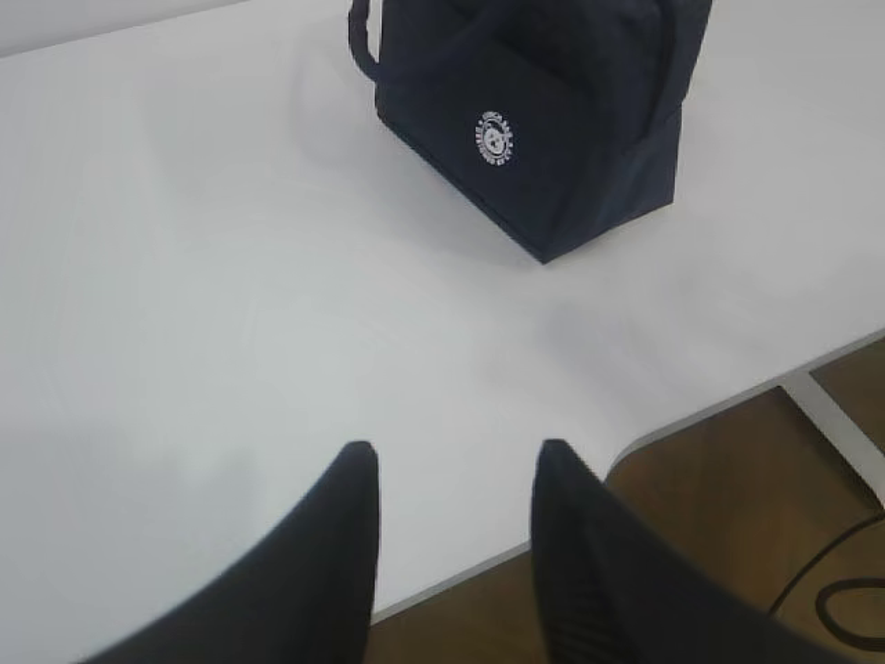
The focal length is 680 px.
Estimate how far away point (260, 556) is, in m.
0.082
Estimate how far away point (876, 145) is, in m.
0.546
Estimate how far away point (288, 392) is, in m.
0.410
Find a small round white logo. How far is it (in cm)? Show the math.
Location: (494, 139)
Edges: (494, 112), (494, 165)
Apparent size = 165 - 112 = 53 px
Actual size ~ 3.5 cm
Depth = focal length * actual size / apparent size = 680 * 3.5 / 53 = 44.9 cm
